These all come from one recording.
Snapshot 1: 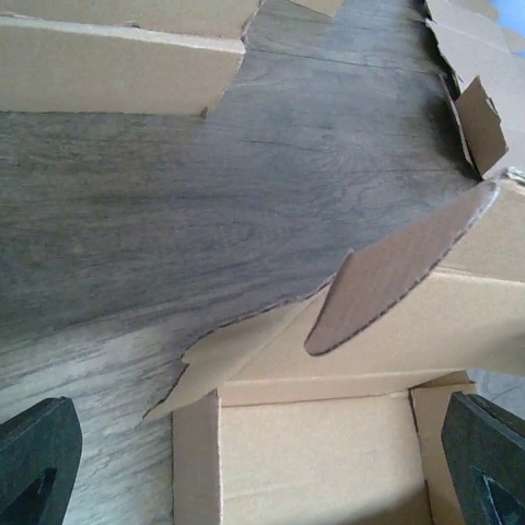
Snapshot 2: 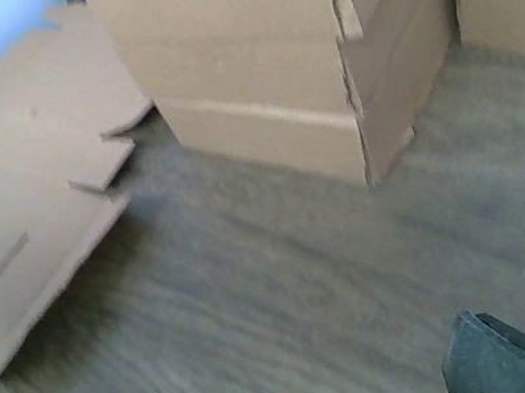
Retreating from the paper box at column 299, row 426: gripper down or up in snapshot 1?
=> Up
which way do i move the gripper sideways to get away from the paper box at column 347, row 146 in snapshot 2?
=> Left
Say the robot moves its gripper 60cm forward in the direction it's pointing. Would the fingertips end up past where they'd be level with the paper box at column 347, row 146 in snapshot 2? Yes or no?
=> Yes
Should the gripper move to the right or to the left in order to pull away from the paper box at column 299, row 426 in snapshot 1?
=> Left
